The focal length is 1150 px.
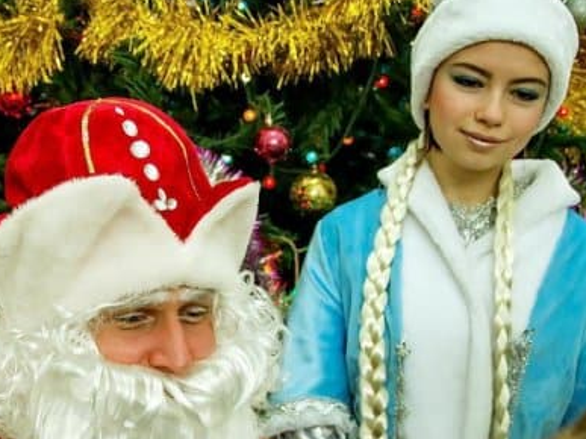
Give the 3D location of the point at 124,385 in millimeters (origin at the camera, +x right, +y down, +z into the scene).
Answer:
(-255, 251, 1716)

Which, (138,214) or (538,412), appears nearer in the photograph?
(138,214)

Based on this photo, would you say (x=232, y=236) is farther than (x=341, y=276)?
No

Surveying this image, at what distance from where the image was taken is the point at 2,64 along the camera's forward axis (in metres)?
2.82

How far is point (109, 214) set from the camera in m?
1.70

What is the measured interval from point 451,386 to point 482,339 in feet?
0.36

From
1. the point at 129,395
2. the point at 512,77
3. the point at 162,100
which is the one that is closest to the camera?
the point at 129,395

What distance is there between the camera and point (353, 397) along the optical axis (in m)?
2.29

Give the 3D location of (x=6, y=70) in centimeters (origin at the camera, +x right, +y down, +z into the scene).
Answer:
(-71, -37, 282)

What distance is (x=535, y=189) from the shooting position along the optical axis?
2387mm

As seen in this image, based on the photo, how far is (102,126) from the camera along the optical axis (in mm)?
1779

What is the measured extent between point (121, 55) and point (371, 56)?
0.65 m

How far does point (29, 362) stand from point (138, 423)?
196 mm

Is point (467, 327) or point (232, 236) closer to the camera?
point (232, 236)

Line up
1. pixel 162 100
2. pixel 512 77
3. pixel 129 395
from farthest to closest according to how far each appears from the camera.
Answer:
pixel 162 100 → pixel 512 77 → pixel 129 395

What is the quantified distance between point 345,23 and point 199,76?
1.27 feet

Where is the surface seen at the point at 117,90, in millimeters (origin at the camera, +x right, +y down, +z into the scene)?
(-460, -337, 3008)

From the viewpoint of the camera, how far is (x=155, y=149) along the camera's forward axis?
71.1 inches

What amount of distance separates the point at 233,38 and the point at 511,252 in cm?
95

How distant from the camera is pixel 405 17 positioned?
2950 millimetres

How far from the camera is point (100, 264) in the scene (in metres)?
1.71

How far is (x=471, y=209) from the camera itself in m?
2.36

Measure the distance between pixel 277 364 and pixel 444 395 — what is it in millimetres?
340
